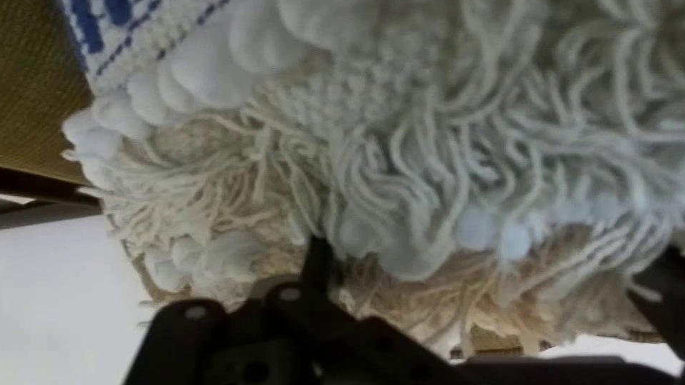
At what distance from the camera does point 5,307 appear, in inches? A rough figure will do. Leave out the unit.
33
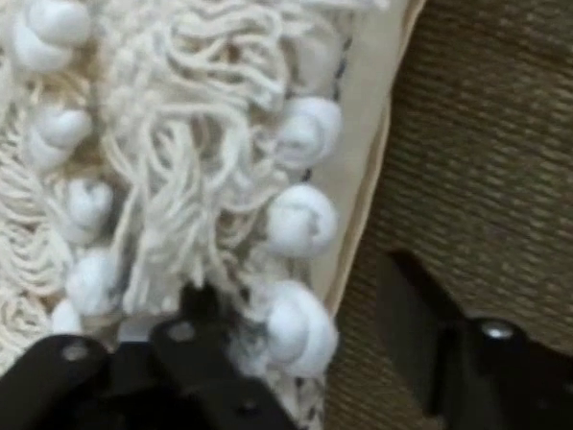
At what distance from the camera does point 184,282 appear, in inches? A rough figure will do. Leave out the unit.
6
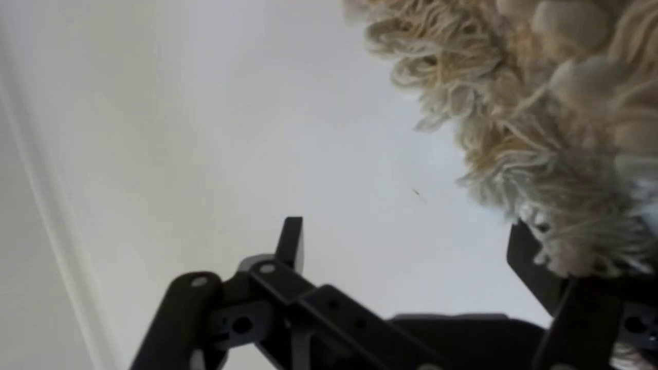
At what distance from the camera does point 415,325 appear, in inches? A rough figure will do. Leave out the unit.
4
